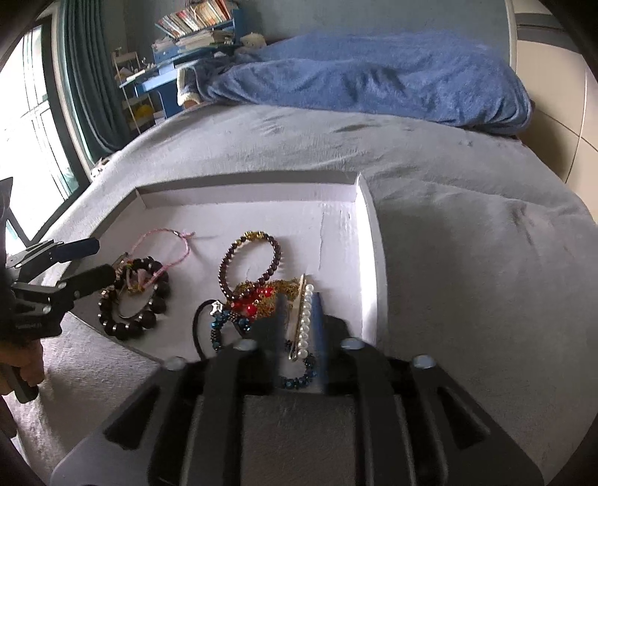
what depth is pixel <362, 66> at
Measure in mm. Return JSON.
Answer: {"value_mm": 591}
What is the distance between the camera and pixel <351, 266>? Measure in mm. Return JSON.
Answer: {"value_mm": 176}
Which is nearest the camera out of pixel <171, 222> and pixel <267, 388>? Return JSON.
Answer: {"value": "pixel <267, 388>"}
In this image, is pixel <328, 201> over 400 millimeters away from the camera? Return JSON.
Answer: {"value": false}
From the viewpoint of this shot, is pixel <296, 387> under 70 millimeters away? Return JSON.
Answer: {"value": false}
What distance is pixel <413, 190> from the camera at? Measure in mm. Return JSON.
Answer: {"value_mm": 256}
